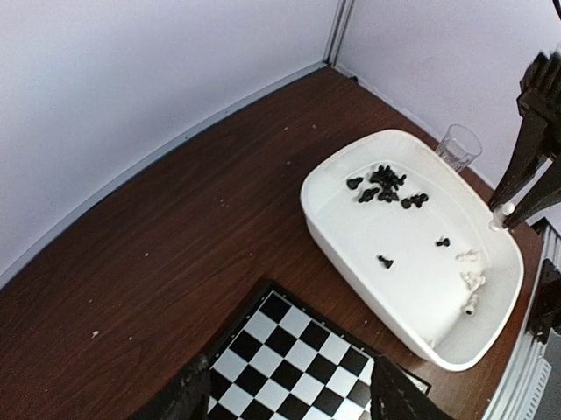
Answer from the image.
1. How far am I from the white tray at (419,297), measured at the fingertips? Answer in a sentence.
The white tray is 39.0 cm away.
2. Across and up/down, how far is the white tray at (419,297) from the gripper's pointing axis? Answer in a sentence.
Go 20.1 cm to the right and 19.7 cm down.
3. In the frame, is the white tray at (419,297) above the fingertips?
Yes.
